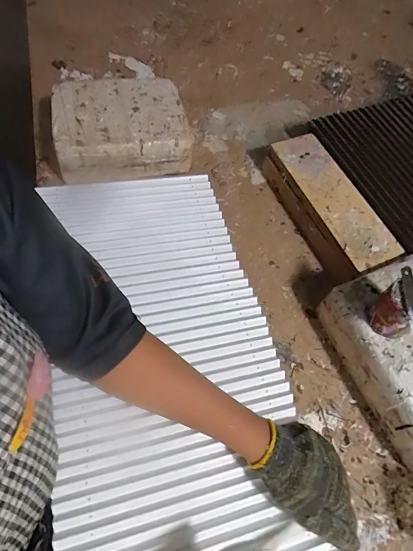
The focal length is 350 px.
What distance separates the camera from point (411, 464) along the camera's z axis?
50.2 centimetres

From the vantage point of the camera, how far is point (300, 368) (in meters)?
0.584

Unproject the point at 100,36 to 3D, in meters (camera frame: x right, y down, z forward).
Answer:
(-0.250, -0.567, 0.837)

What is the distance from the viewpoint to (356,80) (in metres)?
0.799

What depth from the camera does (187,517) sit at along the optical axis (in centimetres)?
38.8

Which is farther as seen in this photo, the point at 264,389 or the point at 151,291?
the point at 151,291

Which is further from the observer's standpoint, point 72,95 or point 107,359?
point 72,95

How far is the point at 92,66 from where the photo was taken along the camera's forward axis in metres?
0.785

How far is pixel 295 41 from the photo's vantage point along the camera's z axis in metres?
0.803

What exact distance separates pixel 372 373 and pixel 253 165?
0.463 metres

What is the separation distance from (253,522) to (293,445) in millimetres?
95

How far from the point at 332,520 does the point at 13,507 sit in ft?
1.007

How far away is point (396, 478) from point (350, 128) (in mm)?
629

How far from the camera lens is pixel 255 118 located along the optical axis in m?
0.789

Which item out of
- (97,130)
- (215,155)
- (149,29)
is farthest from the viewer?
(149,29)

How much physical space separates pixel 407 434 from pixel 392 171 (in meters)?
0.464

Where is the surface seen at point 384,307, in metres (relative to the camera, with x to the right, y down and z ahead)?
(0.243, 0.043, 0.480)

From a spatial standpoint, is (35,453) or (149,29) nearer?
(35,453)

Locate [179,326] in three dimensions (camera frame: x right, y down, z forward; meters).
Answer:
(-0.038, 0.072, 0.499)

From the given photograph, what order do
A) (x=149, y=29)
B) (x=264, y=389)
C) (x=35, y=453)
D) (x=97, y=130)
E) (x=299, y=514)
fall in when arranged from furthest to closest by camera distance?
(x=149, y=29)
(x=97, y=130)
(x=264, y=389)
(x=299, y=514)
(x=35, y=453)

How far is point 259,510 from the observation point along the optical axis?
397 millimetres

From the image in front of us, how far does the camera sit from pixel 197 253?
1.822 ft

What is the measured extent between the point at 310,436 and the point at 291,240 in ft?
1.245
